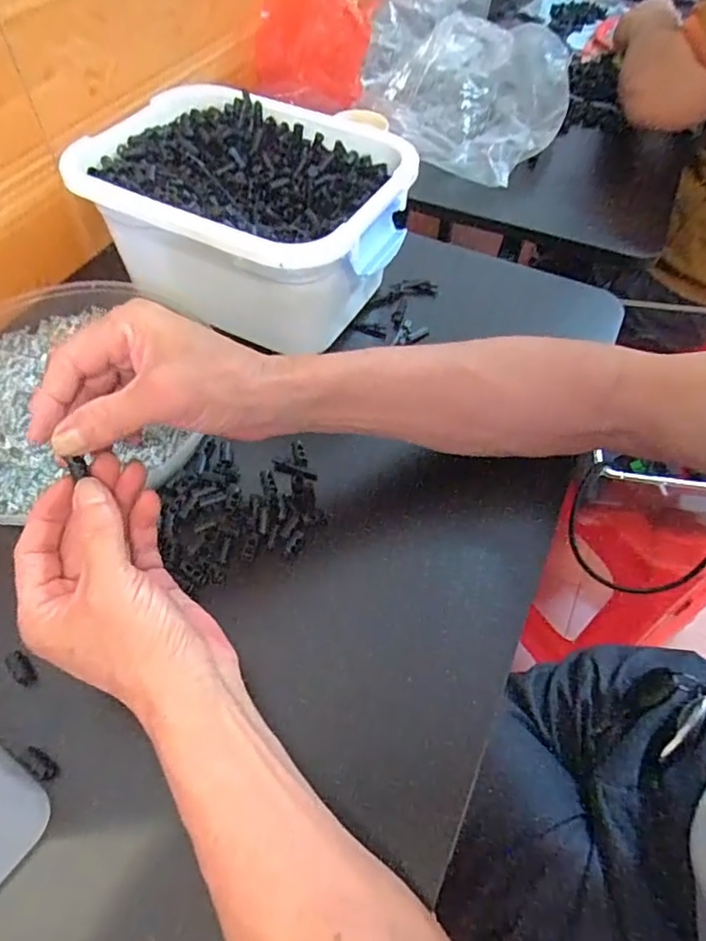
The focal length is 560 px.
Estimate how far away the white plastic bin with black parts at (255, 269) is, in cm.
47.4
